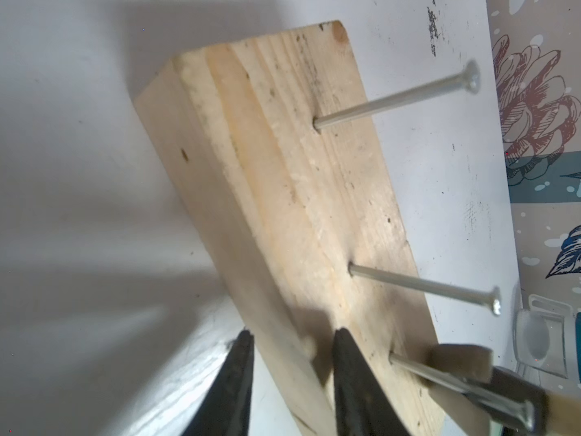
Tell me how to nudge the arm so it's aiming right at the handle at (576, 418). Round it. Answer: Right: 4 inches, down: 1 inch.
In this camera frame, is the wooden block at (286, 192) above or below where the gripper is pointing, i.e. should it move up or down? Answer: Up.
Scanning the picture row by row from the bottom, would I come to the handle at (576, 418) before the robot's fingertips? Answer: Yes.
